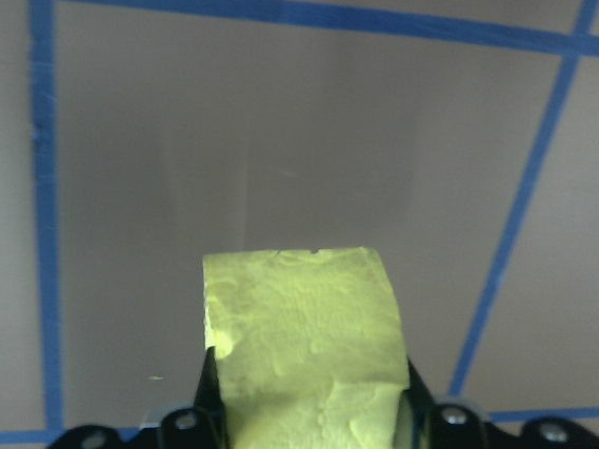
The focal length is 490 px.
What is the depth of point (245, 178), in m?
0.236
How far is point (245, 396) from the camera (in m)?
0.124
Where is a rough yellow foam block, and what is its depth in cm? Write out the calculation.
Location: (305, 333)
Edge pixels: (215, 353), (404, 347)
Span in pixels = sqrt((404 - 215)^2 + (353 - 347)^2) = 189 px
Physical span: about 5.2 cm
Distance from the camera = focal length * physical span / span in pixels = 490 * 5.2 / 189 = 13.5 cm
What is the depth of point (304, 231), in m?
0.252
